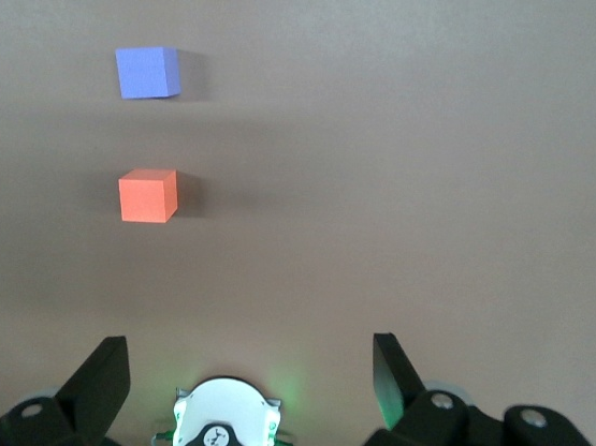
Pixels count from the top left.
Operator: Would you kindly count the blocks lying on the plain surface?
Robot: There are two blocks on the surface.
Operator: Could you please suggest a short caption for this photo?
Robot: Gripper facing two coloured blocks
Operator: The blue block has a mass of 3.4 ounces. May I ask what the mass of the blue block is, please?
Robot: 3.4 ounces
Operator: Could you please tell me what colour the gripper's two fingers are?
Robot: The gripper's fingers are black.
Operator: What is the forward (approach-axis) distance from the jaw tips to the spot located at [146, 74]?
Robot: 37.6 centimetres
